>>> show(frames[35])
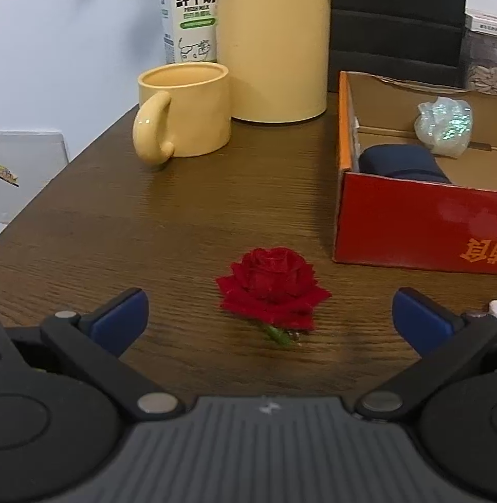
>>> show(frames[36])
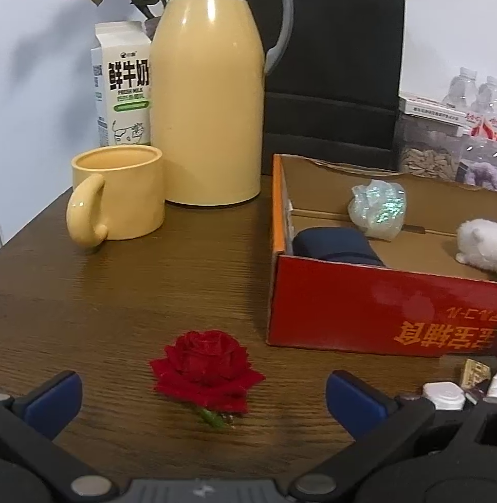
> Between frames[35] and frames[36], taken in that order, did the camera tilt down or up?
Up
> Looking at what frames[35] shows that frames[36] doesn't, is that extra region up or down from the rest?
Down
